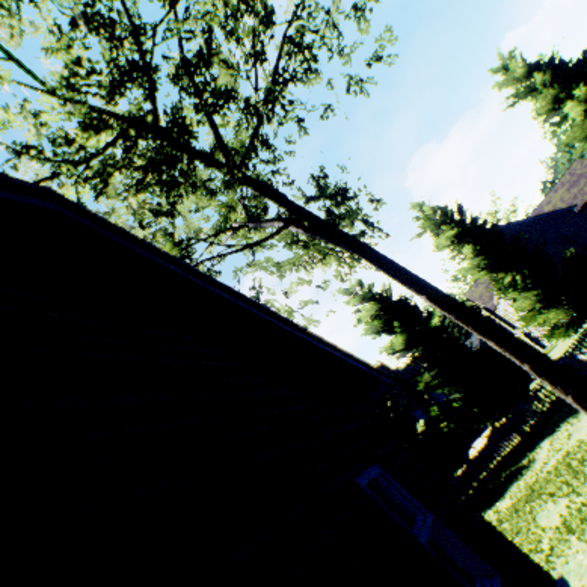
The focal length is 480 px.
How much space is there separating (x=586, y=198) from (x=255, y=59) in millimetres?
55225

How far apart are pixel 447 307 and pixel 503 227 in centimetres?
3958

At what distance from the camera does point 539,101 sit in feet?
95.8

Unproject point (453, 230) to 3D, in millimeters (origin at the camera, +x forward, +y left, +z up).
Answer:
(29009, -9177, 3643)

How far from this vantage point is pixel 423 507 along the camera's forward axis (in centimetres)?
533

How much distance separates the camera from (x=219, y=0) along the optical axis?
14.2m

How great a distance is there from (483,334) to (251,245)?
799 centimetres

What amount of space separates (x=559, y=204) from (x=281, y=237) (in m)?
52.7

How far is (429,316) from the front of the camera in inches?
1118

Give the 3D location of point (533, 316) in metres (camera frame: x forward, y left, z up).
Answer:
(27.91, -13.17, -1.29)

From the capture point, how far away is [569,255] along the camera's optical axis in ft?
89.0

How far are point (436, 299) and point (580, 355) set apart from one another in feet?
23.8

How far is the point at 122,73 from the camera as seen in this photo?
45.9ft

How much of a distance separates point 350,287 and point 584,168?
1863 inches

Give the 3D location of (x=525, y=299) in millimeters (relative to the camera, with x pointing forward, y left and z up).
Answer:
(27966, -12780, -371)

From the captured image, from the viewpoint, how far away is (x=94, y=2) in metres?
14.1

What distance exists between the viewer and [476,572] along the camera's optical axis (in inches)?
198

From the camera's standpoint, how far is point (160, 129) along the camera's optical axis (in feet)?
49.6
